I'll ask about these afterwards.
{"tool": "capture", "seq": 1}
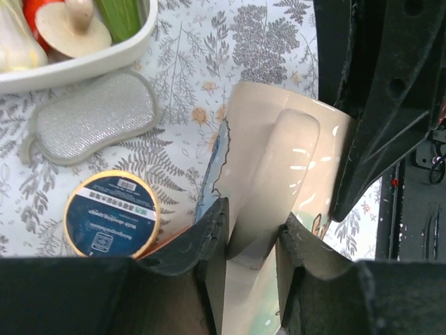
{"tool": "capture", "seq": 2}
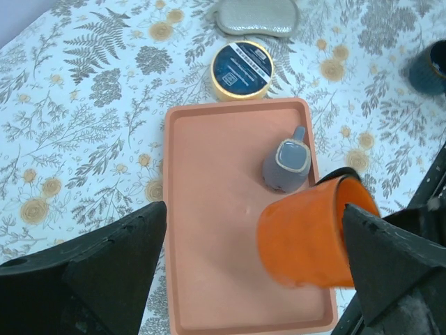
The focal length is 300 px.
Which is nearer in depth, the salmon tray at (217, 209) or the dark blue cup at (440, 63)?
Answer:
the salmon tray
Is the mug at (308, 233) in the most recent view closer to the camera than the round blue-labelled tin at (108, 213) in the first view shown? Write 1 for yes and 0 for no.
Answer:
1
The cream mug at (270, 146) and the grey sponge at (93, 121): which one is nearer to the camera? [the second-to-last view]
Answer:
the cream mug
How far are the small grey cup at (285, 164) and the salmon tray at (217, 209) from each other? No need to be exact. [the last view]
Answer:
about 136 mm
